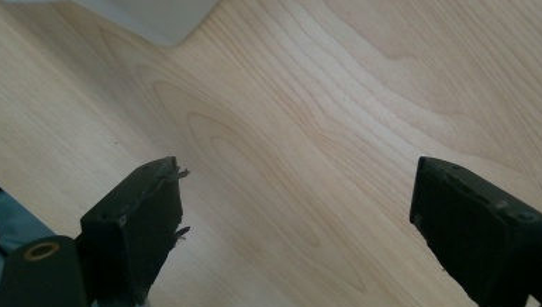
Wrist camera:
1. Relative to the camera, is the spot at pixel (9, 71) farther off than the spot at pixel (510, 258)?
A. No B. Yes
B
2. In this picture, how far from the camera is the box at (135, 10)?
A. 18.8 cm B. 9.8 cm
A
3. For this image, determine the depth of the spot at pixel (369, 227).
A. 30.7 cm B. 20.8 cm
B
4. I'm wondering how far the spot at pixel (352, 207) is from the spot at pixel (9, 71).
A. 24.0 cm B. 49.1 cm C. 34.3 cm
A
